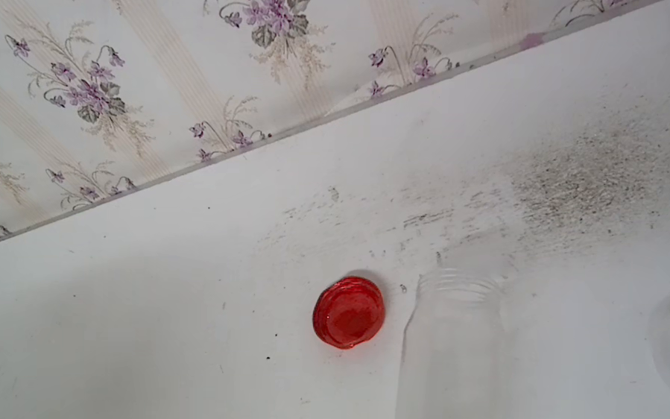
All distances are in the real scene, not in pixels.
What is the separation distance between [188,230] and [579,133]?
0.407m

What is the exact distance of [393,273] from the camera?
45.2cm

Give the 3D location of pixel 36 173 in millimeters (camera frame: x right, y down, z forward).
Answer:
(-403, -43, 661)

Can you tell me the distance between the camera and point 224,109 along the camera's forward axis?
608mm

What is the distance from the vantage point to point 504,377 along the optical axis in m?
0.372

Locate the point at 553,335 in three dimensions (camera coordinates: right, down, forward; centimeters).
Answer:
(16.2, 8.9, 37.7)

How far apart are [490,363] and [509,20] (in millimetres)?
343

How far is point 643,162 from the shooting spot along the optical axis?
0.425 m

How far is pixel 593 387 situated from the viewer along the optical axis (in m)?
0.350

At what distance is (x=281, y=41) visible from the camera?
552mm

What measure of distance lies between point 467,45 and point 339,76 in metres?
0.140

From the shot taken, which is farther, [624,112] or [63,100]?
[63,100]

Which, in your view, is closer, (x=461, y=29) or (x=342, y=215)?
(x=342, y=215)

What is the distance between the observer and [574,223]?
41.9cm

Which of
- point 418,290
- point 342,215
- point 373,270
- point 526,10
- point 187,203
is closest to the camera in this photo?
point 418,290

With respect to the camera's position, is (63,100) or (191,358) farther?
(63,100)

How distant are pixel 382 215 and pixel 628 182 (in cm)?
20.1

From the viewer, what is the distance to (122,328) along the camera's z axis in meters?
0.534

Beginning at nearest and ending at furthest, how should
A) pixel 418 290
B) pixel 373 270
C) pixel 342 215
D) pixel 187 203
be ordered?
pixel 418 290 → pixel 373 270 → pixel 342 215 → pixel 187 203

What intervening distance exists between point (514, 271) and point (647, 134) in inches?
5.99

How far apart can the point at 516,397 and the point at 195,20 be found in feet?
1.455

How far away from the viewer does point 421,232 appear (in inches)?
18.25

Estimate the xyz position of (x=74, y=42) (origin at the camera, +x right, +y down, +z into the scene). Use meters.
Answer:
(-0.275, -0.161, 0.532)
